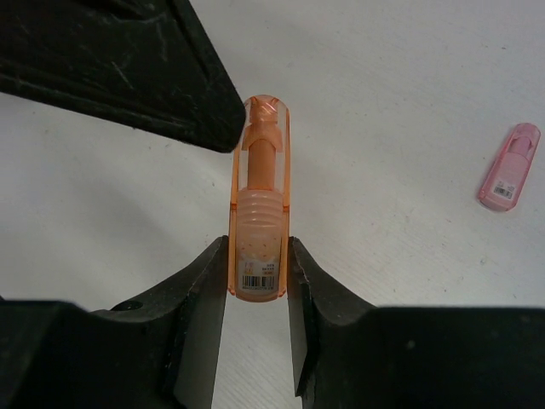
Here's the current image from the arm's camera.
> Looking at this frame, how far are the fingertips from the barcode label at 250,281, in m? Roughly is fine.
About 0.02 m straight-line.
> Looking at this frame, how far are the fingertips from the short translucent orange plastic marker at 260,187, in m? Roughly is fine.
About 0.03 m straight-line.
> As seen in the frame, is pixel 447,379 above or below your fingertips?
Pixel 447,379 appears below the fingertips in the frame.
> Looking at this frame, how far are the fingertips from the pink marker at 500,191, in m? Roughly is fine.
About 0.22 m straight-line.
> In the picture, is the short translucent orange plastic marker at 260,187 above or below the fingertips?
The short translucent orange plastic marker at 260,187 appears above the fingertips in the picture.
